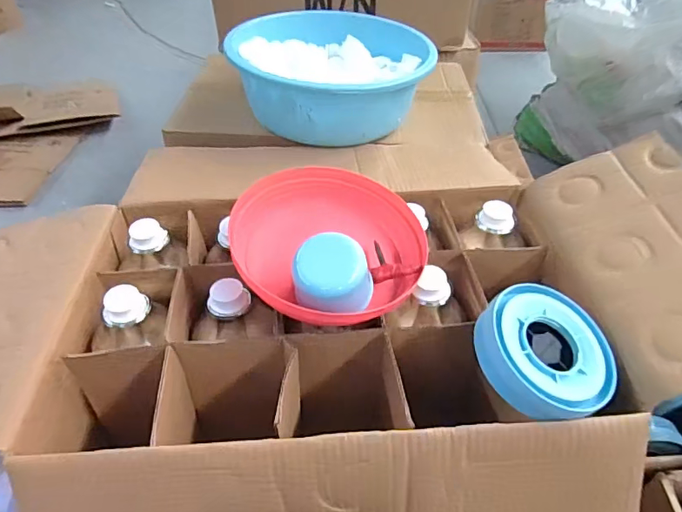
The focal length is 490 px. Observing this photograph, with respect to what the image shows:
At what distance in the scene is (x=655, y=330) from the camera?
0.49 meters

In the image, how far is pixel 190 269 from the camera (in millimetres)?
627

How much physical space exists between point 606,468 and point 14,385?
0.57 metres

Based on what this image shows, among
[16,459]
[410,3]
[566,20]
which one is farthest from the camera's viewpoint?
[566,20]

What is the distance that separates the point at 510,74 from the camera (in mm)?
2331

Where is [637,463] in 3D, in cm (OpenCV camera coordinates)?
(27.7, 19.4, 47.2)

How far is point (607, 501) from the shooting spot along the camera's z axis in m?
0.48

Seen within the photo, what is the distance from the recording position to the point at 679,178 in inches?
23.39

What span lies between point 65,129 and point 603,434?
75.90 inches

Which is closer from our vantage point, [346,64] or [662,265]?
[662,265]

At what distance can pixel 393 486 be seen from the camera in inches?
18.33

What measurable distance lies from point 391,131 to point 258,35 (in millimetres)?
295

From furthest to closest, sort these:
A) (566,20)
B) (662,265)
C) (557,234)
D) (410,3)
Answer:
(566,20) > (410,3) > (557,234) > (662,265)

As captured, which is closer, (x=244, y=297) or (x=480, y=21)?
(x=244, y=297)

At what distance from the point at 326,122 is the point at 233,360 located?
396 millimetres

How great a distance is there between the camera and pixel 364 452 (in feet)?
1.47

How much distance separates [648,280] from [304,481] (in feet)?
1.34

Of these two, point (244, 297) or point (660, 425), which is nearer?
point (244, 297)

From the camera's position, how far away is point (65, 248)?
63.1cm

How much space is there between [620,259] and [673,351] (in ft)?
0.40

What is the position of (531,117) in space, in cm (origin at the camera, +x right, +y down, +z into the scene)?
(65.9, -48.1, 169.9)

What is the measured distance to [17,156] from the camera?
1.64 m

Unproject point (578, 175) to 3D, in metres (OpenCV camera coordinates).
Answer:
(0.322, -0.110, 0.666)
